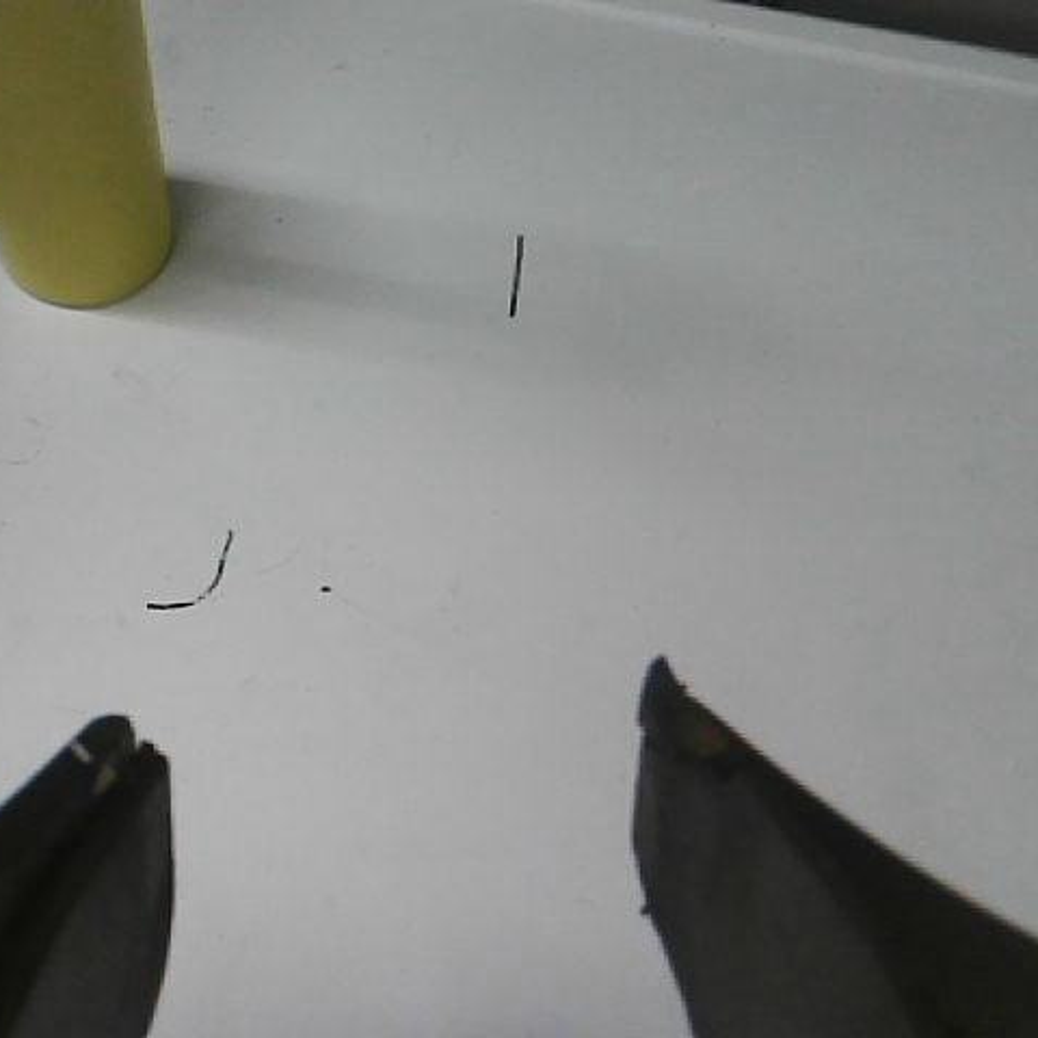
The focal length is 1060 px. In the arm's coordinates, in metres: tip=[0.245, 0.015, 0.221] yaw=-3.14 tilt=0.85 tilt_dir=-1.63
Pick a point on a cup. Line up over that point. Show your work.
Cup: at (40, 81)
Going straight down, the gripper lands at: (354, 954)
Gap right in the image ≈ -0.087 m
Gap up in the image ≈ 0.206 m
Image right, in the arm's axes = (cos(yaw), sin(yaw)) = (cos(-3.14), sin(-3.14)) = (-1.000, -0.002)
Image up, in the arm's axes = (-sin(yaw), cos(yaw)) = (0.002, -1.000)
Move = gap right × image right + gap up × image up = -0.087 × (-1.000, -0.002) + 0.206 × (0.002, -1.000) = (0.087, -0.206) m
Goal = tip + move = (0.245, 0.015) + (0.087, -0.206) = (0.332, -0.191) m
Length of the move = √(0.087² + (-0.206)²) = 0.224 m
Already lined up (within 0.02 m)? 0.224 ≥ 0.02, so no
